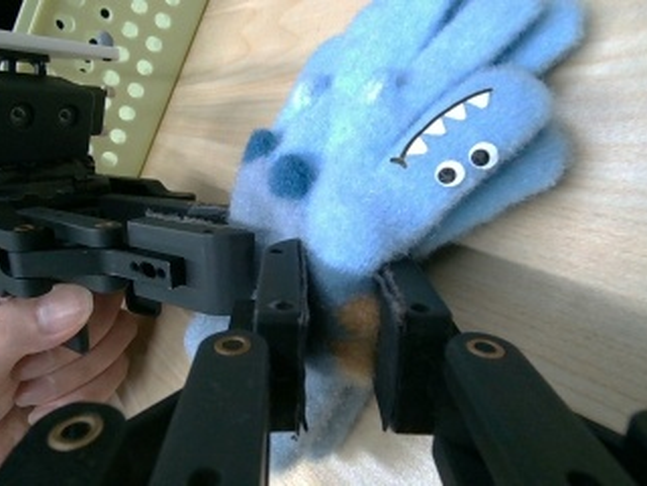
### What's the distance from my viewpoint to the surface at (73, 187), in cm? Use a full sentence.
In camera coordinates, the surface at (73, 187) has a depth of 16.7 cm.

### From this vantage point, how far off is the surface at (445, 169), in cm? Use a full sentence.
In camera coordinates, the surface at (445, 169) has a depth of 9.9 cm.

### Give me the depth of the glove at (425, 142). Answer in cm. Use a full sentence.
In this image, the depth of the glove at (425, 142) is roughly 10.2 cm.

